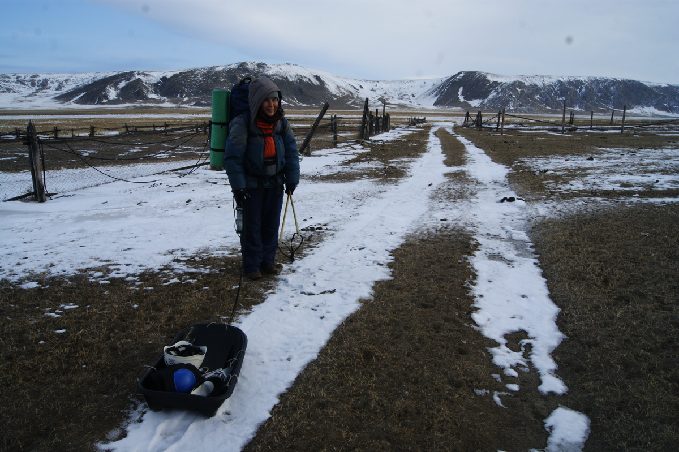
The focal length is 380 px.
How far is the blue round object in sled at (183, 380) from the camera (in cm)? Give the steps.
Edges: (184, 368), (184, 392)
Physical size ≈ 16.0 cm
Apparent size = 392 - 368 = 24 px
Distance = focal length · physical size / apparent size = 380 · 16.0 / 24 = 253.3 cm
